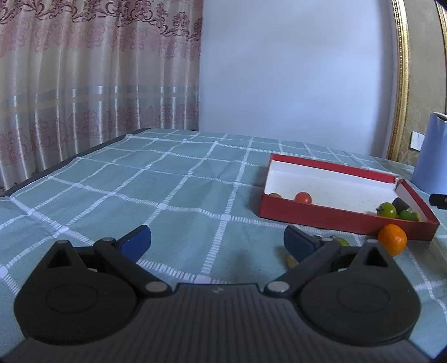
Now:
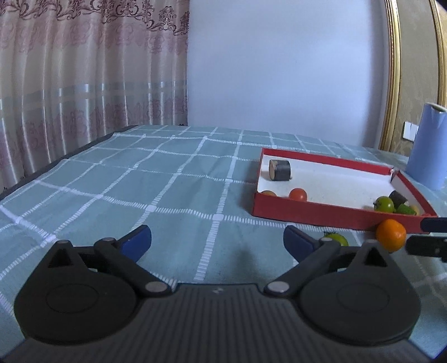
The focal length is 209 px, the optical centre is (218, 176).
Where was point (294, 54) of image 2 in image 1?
[304, 62]
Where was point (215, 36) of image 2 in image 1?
[227, 43]
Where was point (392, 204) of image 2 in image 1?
[395, 210]
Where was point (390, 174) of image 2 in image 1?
[394, 182]
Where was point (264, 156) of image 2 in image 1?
[272, 162]
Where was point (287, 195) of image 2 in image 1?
[293, 198]
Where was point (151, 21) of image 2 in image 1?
[165, 26]
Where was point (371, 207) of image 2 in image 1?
[375, 212]
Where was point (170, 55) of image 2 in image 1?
[183, 61]
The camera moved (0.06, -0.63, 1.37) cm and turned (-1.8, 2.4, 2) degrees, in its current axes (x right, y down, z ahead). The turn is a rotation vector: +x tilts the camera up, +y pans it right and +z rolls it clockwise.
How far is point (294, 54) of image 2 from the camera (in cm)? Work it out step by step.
Same point in image 1: (304, 62)
Lens distortion: too large to triangulate
Depth by eye ≈ 94.3 cm
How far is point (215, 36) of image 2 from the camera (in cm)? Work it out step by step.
Same point in image 1: (227, 43)
Lens distortion: too large to triangulate
Depth by eye ≈ 106.9 cm
